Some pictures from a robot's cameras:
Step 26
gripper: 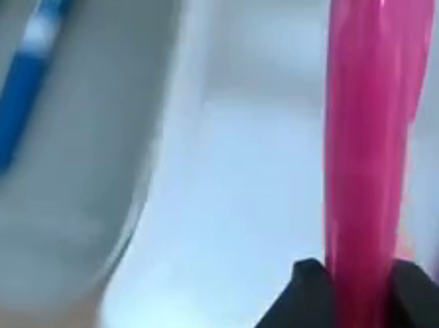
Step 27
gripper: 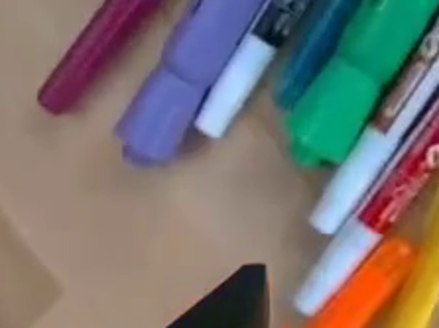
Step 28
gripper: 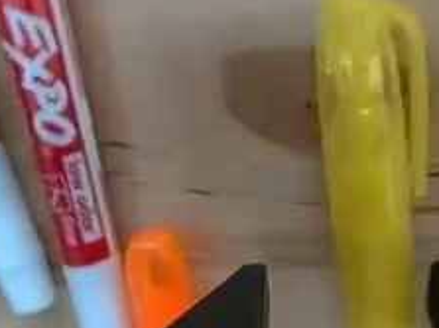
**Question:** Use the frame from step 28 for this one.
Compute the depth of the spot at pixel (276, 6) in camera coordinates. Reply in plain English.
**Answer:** The camera's distance to the spot at pixel (276, 6) comes out to 84 mm.

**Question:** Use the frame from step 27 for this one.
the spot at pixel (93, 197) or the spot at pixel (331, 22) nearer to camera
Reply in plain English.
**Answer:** Measured from the camera, the closer of the spot at pixel (93, 197) and the spot at pixel (331, 22) is the spot at pixel (331, 22).

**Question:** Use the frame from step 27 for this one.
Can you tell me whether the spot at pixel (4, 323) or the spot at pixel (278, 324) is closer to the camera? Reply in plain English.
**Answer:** Of the spot at pixel (4, 323) and the spot at pixel (278, 324), the one in front from the camera's view is the spot at pixel (278, 324).

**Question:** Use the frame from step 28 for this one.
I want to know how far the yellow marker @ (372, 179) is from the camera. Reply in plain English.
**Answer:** The yellow marker @ (372, 179) sits 83 mm from the camera.

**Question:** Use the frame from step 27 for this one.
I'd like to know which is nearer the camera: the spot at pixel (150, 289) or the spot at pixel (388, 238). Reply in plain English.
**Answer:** The nearer to the camera, of the spot at pixel (150, 289) and the spot at pixel (388, 238), is the spot at pixel (388, 238).

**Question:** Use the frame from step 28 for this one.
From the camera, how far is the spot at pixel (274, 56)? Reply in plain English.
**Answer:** The camera sees the spot at pixel (274, 56) at a depth of 86 mm.

